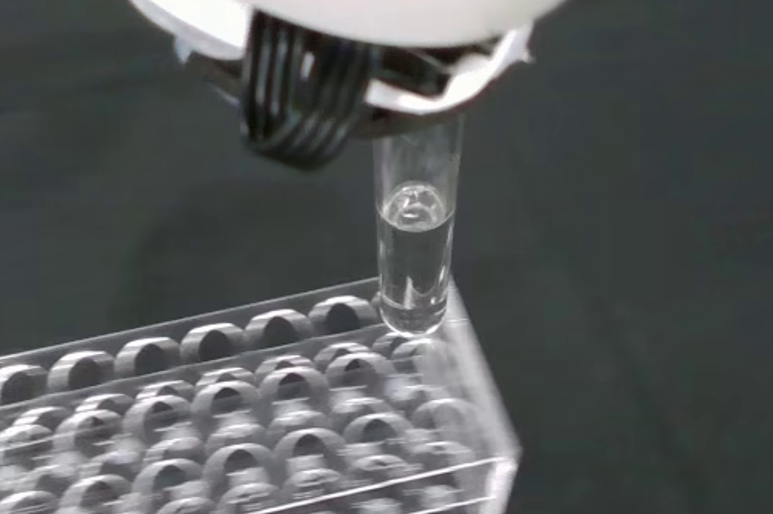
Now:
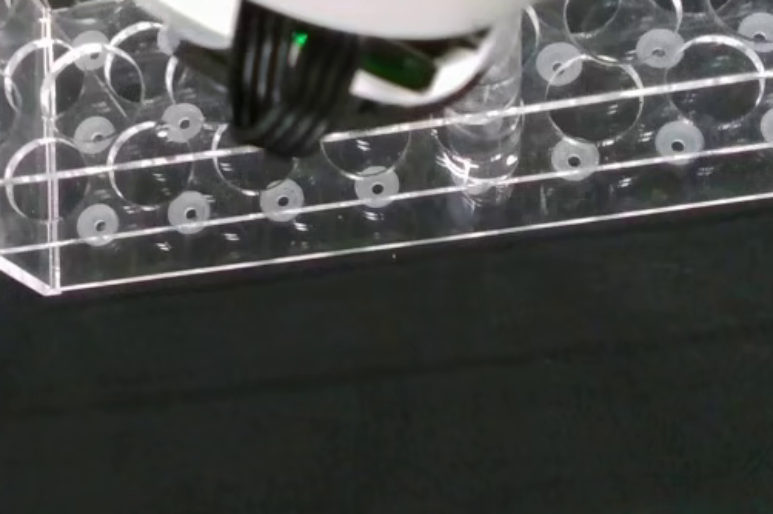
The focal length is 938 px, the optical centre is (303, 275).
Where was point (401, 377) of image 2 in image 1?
out of view
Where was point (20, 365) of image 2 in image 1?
out of view
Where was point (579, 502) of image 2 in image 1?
out of view
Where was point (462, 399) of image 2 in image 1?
out of view
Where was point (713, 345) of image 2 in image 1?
out of view
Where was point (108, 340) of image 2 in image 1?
out of view
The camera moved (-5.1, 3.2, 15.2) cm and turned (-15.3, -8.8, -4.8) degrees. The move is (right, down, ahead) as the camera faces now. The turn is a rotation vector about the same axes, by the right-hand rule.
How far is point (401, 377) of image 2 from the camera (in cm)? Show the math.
In image 1: out of view, so can't triangulate
Depth ≈ 22.3 cm
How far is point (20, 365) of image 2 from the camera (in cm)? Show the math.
In image 1: out of view, so can't triangulate
Depth ≈ 23.8 cm
